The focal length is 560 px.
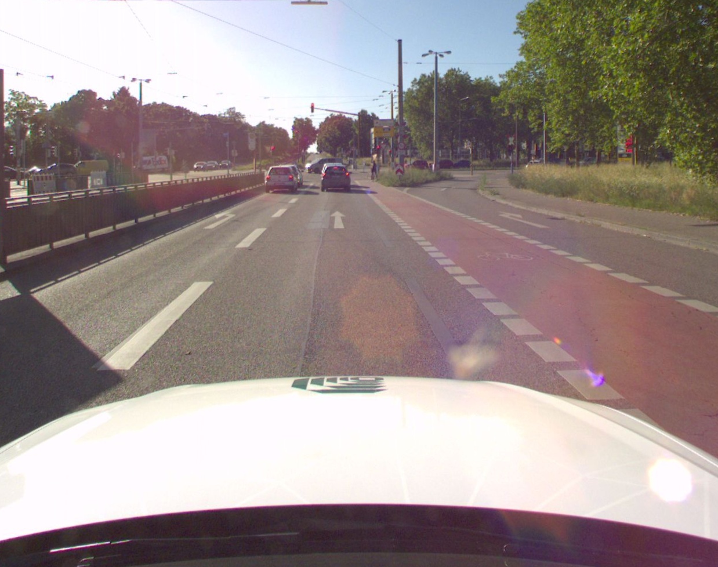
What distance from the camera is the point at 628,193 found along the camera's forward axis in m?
17.7

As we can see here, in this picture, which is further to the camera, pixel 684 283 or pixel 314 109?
pixel 314 109

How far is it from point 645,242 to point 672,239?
2.29ft

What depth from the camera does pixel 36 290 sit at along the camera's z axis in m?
7.06

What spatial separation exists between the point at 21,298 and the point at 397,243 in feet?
21.4

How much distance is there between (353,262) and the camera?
29.6ft

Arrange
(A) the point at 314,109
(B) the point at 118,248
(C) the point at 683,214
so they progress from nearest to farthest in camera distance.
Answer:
(B) the point at 118,248 → (C) the point at 683,214 → (A) the point at 314,109

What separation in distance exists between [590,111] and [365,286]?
39828 millimetres

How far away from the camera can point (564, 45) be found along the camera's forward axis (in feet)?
95.4

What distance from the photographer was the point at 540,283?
7393mm

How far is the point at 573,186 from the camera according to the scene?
73.7ft

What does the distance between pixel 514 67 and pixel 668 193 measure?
31.6m

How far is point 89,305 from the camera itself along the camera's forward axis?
20.9 ft

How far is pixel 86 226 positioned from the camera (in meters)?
11.0

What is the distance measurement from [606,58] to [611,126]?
32459mm

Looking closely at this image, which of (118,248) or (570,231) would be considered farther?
(570,231)

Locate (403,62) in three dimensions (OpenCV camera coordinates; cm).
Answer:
(321, -1546, 3823)

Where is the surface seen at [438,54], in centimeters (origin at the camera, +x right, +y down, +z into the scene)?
(819, -2327, 5532)

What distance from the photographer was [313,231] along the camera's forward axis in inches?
519

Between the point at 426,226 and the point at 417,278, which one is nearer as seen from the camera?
the point at 417,278

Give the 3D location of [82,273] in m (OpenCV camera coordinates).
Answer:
(-3.99, -0.14, 8.04)

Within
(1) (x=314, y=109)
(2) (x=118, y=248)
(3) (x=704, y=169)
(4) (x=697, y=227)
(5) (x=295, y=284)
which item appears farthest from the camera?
(1) (x=314, y=109)

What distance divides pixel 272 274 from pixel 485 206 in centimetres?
1451
